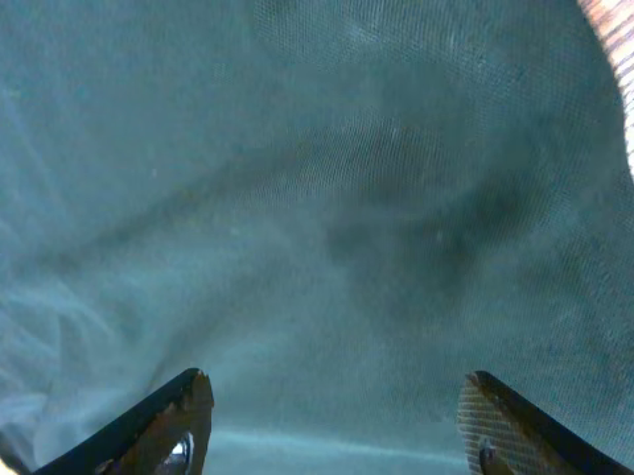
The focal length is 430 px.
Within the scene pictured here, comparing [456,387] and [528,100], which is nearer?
[528,100]

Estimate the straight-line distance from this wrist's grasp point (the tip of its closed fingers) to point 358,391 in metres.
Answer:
0.085

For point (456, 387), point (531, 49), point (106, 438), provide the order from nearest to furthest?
point (106, 438)
point (531, 49)
point (456, 387)

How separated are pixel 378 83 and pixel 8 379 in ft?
1.258

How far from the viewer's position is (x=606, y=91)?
0.094 meters

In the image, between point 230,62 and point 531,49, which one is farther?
point 230,62

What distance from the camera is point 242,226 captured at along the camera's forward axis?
15.9 cm

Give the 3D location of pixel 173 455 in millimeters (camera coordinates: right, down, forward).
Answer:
(-27, 41, 81)

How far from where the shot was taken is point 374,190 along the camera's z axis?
0.129m

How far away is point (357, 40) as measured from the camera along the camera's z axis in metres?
0.110

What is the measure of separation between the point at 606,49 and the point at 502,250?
56mm

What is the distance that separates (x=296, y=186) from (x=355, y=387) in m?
0.087

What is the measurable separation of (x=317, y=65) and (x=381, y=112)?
0.022m

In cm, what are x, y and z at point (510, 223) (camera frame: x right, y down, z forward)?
(5.4, -0.4, 11.8)

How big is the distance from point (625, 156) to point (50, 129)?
20.6cm

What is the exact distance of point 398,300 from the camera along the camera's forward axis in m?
0.149

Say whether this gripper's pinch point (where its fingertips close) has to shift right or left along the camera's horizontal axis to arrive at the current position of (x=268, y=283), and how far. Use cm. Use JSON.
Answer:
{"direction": "left", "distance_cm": 2.3}

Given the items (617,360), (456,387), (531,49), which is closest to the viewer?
(531,49)

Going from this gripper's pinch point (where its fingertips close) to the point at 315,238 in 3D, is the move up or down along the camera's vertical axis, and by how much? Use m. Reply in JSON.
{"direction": "up", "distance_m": 0.034}

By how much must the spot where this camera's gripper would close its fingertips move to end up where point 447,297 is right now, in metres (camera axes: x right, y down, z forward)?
(0.039, -0.015, 0.045)

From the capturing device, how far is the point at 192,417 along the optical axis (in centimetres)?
8.7

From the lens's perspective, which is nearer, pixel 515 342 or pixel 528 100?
pixel 528 100

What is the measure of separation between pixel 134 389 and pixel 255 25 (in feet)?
0.744

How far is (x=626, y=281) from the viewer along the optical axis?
0.373ft

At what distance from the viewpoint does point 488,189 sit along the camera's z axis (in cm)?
11.6

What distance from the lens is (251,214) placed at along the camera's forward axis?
155 mm

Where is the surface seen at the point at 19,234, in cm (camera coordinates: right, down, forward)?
(-15.9, -0.2, 23.3)
